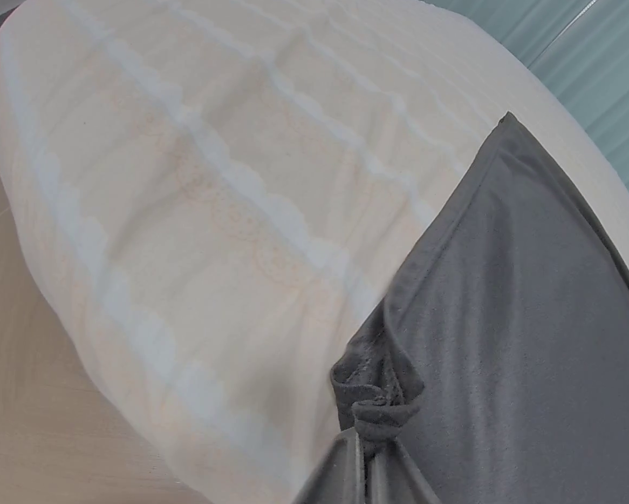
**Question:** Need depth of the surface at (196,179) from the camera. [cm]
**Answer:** 13.1 cm

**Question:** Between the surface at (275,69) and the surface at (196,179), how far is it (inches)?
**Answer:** 4.6 in

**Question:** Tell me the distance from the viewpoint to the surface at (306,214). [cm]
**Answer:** 14.0 cm

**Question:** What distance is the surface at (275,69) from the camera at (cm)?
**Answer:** 19.2 cm

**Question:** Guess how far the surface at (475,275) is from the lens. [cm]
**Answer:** 15.4 cm

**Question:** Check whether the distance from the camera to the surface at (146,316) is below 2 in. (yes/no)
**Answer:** No

